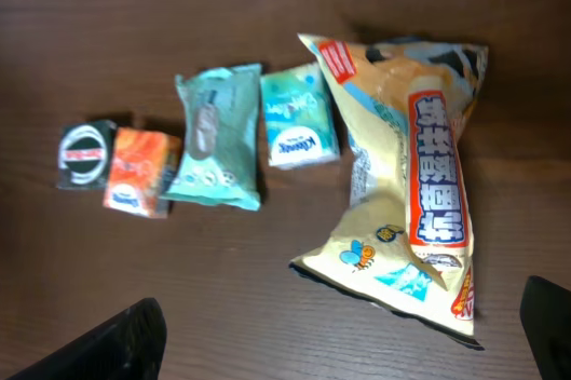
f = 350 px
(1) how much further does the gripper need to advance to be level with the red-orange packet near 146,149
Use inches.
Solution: 8.3 inches
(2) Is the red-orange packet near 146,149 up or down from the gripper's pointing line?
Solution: Down
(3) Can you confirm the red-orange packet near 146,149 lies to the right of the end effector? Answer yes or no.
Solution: No
